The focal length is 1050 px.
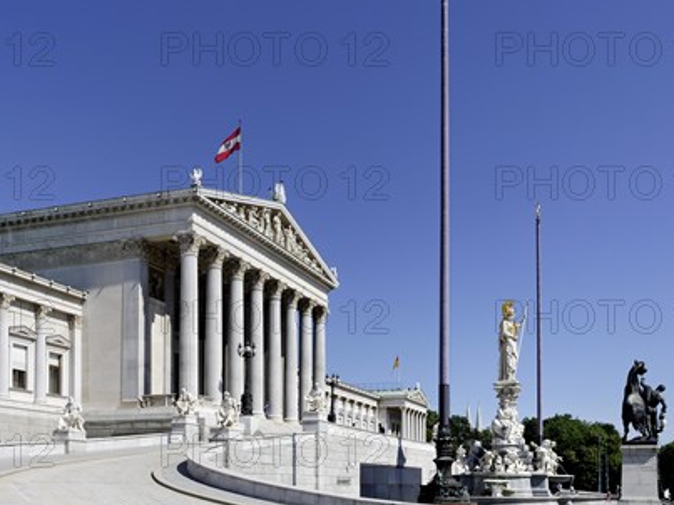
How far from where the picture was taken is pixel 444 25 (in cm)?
3181

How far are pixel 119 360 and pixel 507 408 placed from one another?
31.9 metres

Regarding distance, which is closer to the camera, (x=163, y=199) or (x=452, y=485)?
(x=452, y=485)

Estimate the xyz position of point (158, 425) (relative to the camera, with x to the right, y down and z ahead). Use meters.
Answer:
(-10.18, 9.84, 59.69)

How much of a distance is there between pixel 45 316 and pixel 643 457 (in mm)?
40804

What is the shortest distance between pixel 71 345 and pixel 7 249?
7.87 meters

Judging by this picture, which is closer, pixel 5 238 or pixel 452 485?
pixel 452 485

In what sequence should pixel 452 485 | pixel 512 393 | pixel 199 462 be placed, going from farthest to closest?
pixel 512 393
pixel 199 462
pixel 452 485

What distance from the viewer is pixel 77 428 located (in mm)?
40583

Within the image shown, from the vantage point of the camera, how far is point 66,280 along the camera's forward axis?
2561 inches

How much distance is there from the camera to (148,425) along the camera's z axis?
6028cm

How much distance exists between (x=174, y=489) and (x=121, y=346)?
36.4 m

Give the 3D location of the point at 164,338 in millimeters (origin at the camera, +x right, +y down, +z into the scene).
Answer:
(-11262, 5626, 68456)

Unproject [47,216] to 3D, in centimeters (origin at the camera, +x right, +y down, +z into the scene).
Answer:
(-1798, -223, 6482)

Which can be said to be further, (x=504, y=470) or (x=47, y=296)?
(x=47, y=296)

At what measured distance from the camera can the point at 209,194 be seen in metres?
65.7

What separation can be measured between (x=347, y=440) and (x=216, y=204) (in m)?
22.3

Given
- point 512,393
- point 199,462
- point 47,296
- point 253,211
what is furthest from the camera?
point 253,211

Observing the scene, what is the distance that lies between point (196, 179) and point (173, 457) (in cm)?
2969

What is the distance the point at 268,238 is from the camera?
2926 inches

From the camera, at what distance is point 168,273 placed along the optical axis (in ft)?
227

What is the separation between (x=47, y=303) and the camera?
198ft

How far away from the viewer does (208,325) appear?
6559 cm
